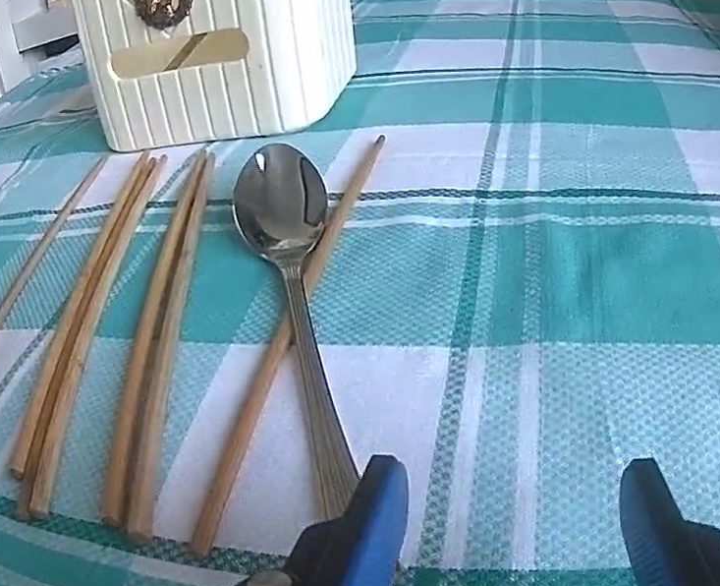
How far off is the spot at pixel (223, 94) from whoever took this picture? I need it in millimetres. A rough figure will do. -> 334
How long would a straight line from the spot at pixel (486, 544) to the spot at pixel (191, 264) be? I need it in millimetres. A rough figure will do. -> 169
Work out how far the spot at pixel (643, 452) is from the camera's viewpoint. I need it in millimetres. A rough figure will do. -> 143
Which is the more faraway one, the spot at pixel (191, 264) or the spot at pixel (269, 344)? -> spot at pixel (191, 264)
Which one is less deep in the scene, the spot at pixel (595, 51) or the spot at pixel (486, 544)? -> spot at pixel (486, 544)
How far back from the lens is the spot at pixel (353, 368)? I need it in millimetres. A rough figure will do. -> 189
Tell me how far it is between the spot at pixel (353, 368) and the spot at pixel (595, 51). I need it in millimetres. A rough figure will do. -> 348
